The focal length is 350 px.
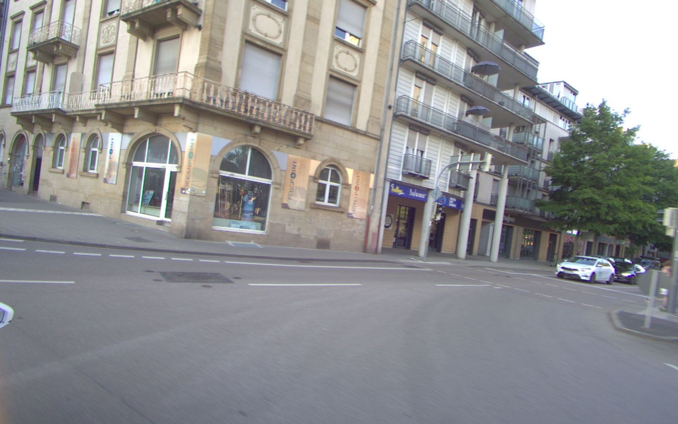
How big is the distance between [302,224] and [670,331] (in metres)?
12.1

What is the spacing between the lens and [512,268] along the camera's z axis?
22.1 meters

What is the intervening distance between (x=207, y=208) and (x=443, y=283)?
350 inches

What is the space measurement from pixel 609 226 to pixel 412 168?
19091 mm

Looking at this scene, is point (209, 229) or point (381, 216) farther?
point (381, 216)

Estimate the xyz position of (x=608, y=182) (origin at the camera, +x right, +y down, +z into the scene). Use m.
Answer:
(21.24, -3.00, 27.61)

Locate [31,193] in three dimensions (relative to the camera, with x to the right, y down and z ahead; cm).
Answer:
(-1814, -157, 2043)

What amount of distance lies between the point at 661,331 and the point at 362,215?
38.4ft

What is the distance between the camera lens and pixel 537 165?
34.4 meters

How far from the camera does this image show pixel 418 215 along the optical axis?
25414 millimetres

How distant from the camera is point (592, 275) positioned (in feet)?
63.7

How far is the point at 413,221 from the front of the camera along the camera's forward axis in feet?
82.9

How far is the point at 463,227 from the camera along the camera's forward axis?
22.8m

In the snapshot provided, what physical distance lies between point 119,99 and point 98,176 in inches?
172

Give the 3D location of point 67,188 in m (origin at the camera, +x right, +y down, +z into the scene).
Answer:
(-14.00, -1.64, 17.89)

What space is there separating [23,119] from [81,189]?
7.61m

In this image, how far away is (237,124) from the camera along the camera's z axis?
13485 mm

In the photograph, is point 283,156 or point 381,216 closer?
point 283,156

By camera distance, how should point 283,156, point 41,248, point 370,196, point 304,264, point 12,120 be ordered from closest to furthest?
point 41,248
point 304,264
point 283,156
point 370,196
point 12,120

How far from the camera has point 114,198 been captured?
50.7 ft

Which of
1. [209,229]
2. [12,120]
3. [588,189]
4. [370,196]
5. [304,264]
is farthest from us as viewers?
[588,189]

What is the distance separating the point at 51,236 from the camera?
955 centimetres

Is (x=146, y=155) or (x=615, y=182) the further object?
(x=615, y=182)
